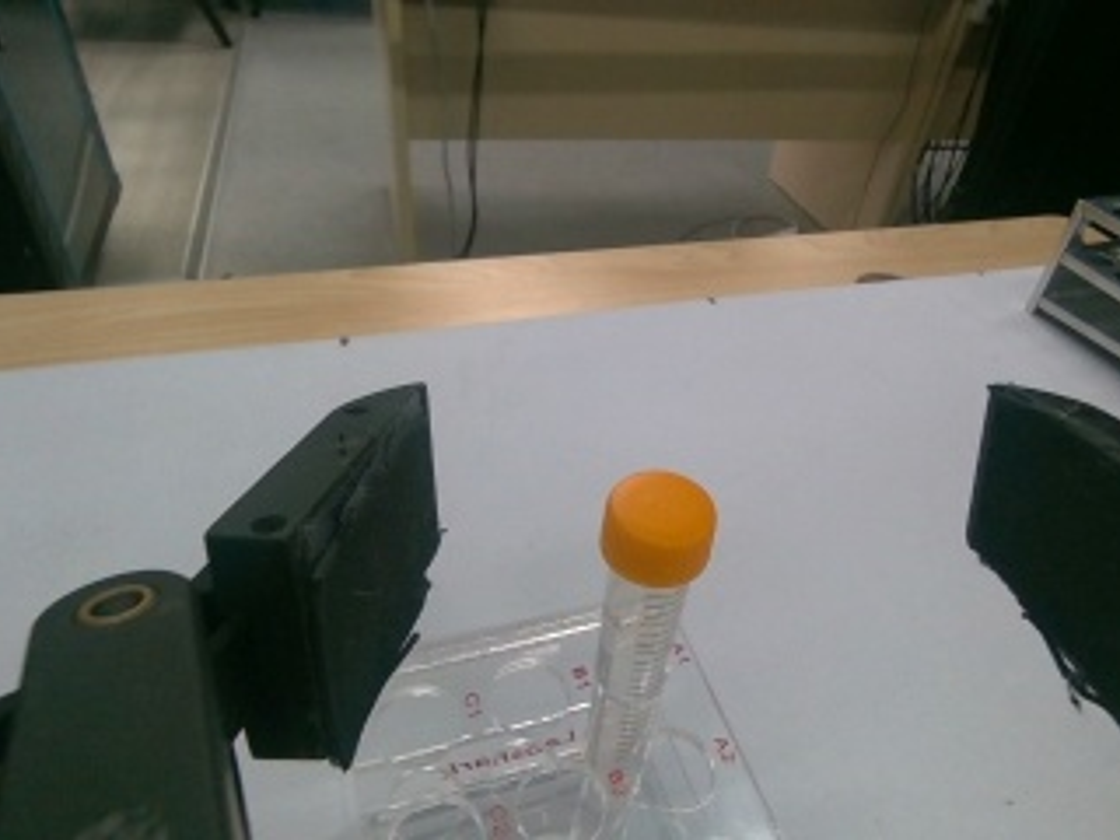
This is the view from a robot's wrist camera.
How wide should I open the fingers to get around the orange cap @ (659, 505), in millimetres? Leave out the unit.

20

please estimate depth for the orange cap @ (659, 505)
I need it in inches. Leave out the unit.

5.6

